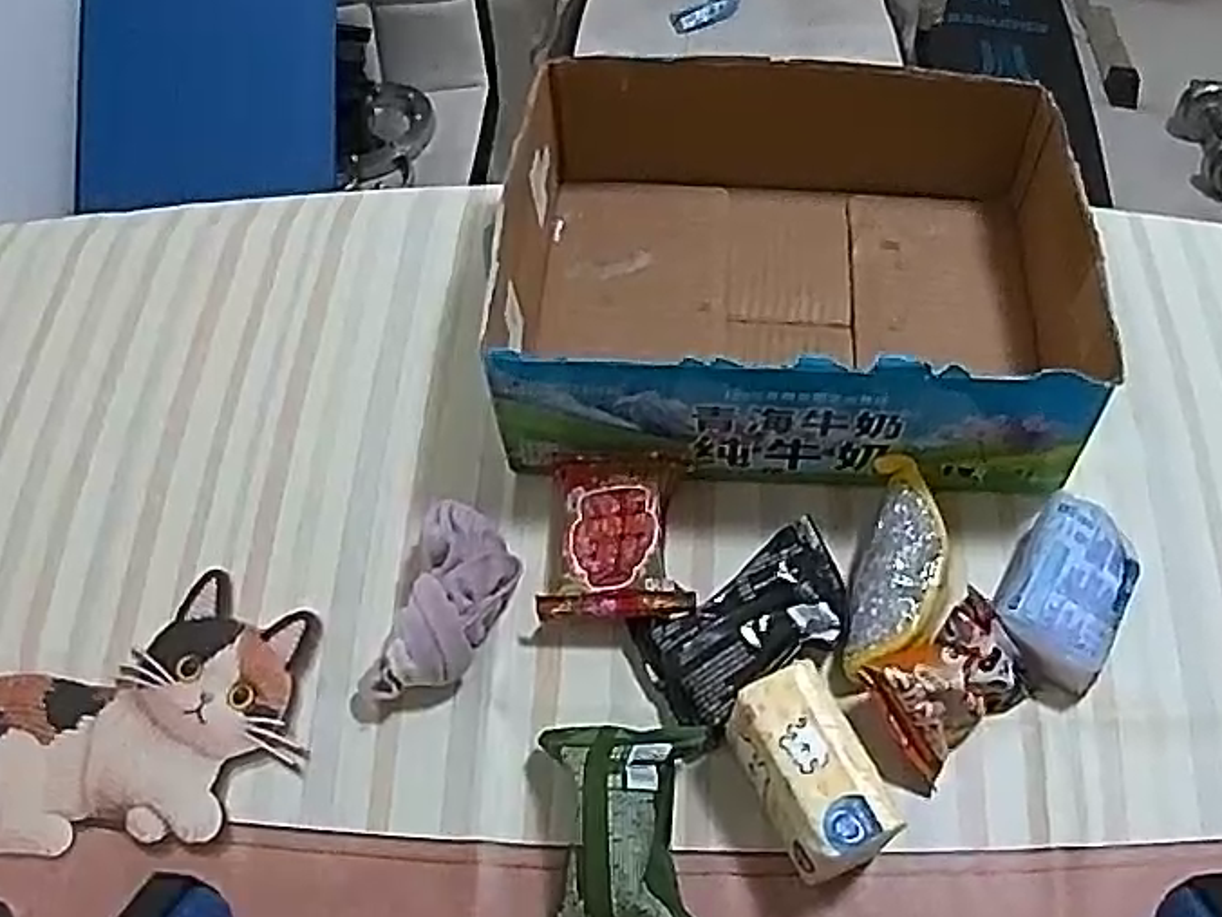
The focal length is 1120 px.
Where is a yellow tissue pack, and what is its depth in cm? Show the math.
Location: (816, 771)
Endpoints: (759, 680), (868, 865)
Apparent span = √((868 − 759)² + (865 − 680)²) = 215 px
Real span ≈ 10.2 cm
Depth = focal length × real span / apparent span = 1120 × 10.2 / 215 = 53.1 cm
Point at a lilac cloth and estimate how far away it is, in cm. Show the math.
Location: (445, 608)
Endpoints: (421, 692), (484, 515)
Apparent span = √((484 − 421)² + (692 − 515)²) = 188 px
Real span ≈ 10.5 cm
Depth = focal length × real span / apparent span = 1120 × 10.5 / 188 = 62.6 cm
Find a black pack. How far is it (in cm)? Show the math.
Location: (749, 617)
Endpoints: (651, 698), (841, 572)
Apparent span = √((841 − 651)² + (698 − 572)²) = 228 px
Real span ≈ 12.3 cm
Depth = focal length × real span / apparent span = 1120 × 12.3 / 228 = 60.4 cm
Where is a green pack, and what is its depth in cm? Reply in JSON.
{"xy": [617, 849], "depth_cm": 50.5}
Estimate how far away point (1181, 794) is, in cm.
55.3
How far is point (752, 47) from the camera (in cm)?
128.0
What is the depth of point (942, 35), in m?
1.683
